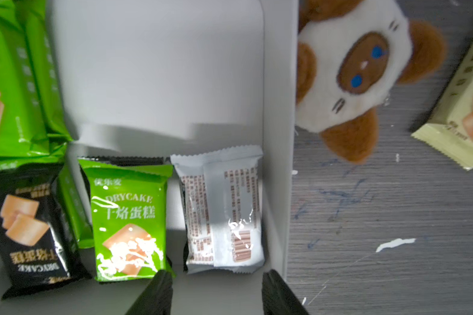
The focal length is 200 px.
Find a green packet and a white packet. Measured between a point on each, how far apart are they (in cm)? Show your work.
Green packet: at (127, 189), depth ≈ 11.7 cm
White packet: at (218, 175), depth ≈ 12.0 cm
Difference in the image plane ≈ 5.3 cm
Depth difference = 12.0 − 11.7 = 0.3 cm
Total distance = √(difference in the image plane² + depth difference²) = √(5.3² + 0.3²) = 5.3 cm
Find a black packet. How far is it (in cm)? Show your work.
Location: (37, 247)
Edge pixels: (14, 168), (45, 290)
Apparent size = √((45 − 14)² + (290 − 168)²) = 126 px
True size ≈ 7.2 cm
Distance from the camera = focal length × true size ÷ apparent size = 200 × 7.2 ÷ 126 = 11.4 cm
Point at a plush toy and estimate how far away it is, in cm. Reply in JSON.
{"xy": [362, 48], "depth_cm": 10.0}
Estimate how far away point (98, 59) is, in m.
0.125
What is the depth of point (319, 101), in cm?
10.7
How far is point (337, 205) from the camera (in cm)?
15.9
